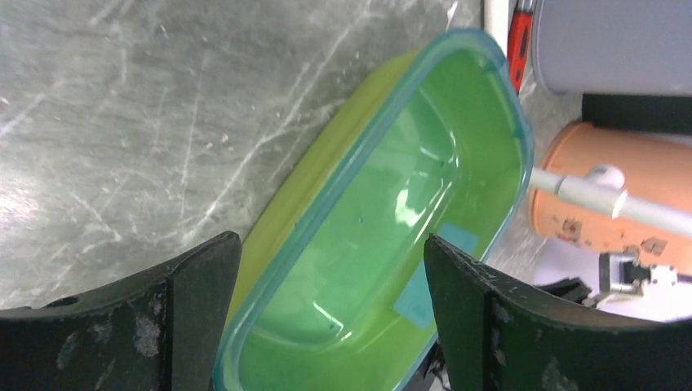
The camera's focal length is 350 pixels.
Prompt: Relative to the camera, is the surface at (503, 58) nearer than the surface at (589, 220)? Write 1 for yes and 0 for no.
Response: 1

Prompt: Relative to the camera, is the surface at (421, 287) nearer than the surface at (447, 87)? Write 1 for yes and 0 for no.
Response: 0

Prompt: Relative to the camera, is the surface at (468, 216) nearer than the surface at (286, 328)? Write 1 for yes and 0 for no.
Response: 0

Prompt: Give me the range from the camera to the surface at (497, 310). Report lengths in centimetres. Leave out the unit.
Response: 7.7

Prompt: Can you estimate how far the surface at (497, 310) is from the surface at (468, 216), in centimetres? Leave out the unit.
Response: 40.2

